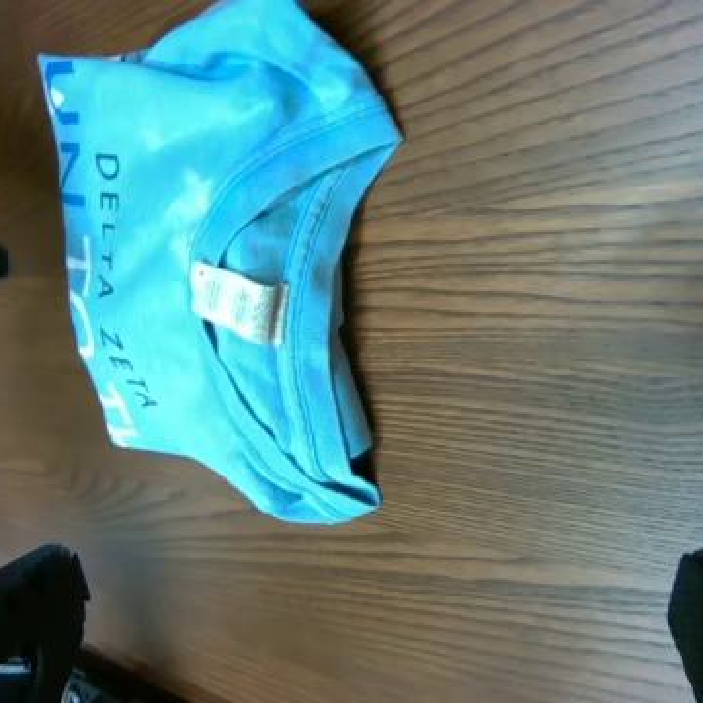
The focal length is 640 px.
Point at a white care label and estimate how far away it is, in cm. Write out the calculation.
Position in the image: (237, 303)
Endpoints: (191, 292), (284, 317)
Size in pixels = sqrt((284 - 191)**2 + (317 - 292)**2) = 96 px
Real size ~ 4.4 cm
Distance = focal length * real size / size in pixels = 640 * 4.4 / 96 = 29.3 cm
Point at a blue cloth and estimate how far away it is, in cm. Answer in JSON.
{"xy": [223, 129], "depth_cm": 27.3}
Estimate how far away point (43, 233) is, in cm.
45.2
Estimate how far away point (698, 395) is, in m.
0.237
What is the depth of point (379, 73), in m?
0.272
